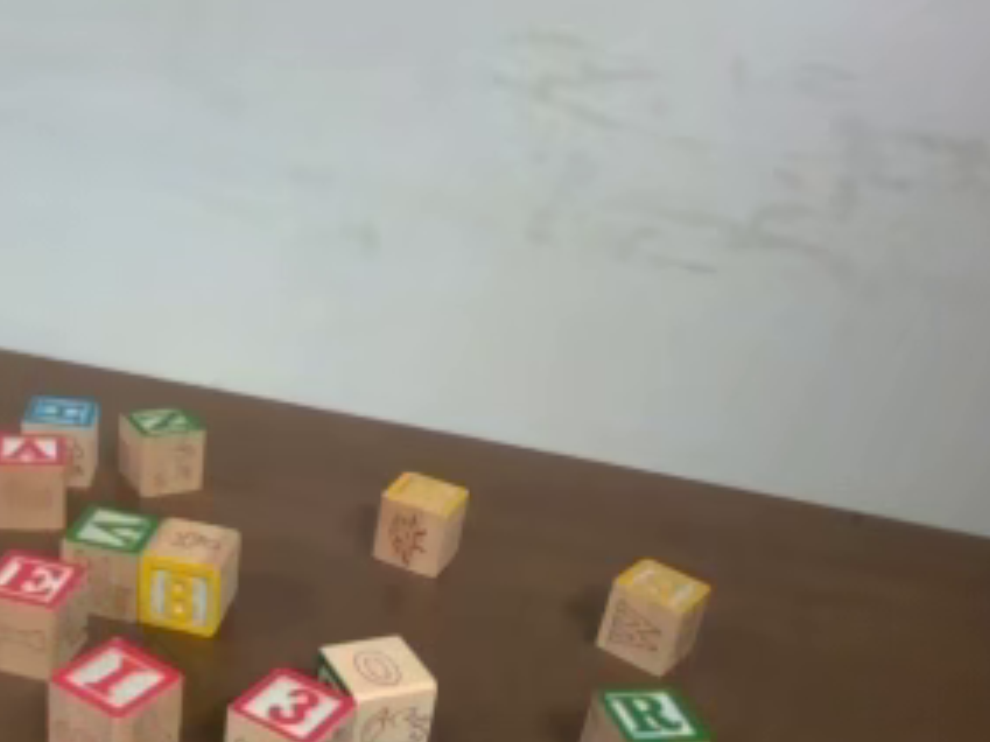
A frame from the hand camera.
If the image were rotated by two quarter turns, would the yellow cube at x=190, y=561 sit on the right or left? right
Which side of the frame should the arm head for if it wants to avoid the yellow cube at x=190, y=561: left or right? right
